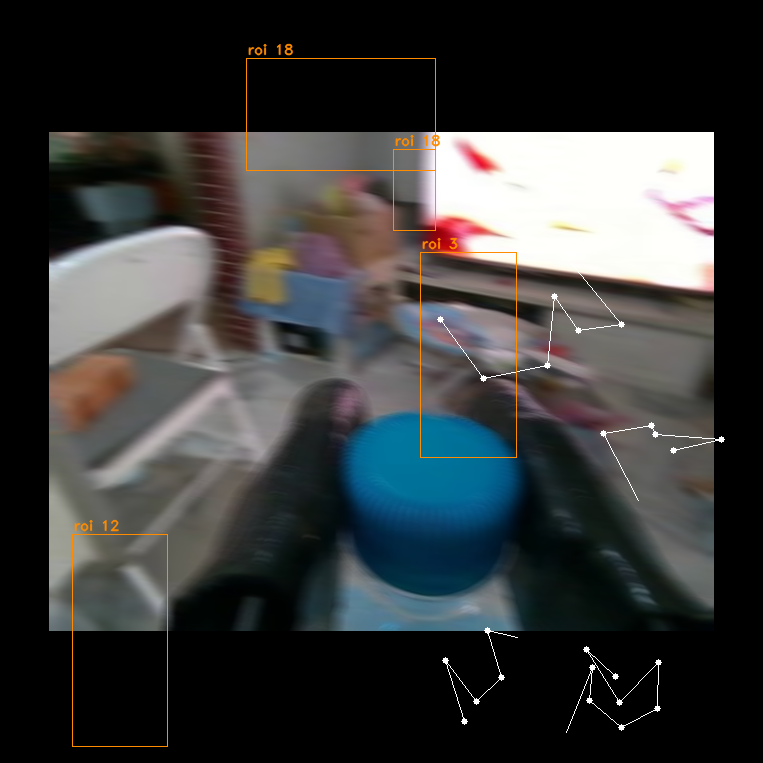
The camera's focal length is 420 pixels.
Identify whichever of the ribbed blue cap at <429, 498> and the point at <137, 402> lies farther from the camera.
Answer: the point at <137, 402>
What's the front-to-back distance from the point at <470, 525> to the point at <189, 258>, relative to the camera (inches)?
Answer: 29.5 in
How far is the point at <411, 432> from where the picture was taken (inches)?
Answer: 3.1 in
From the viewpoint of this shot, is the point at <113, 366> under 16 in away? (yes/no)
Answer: no
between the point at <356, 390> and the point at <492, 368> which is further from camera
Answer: the point at <492, 368>
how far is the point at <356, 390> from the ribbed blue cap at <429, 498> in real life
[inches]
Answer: 1.4 in
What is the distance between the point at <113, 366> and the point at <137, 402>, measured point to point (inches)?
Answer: 3.7 in
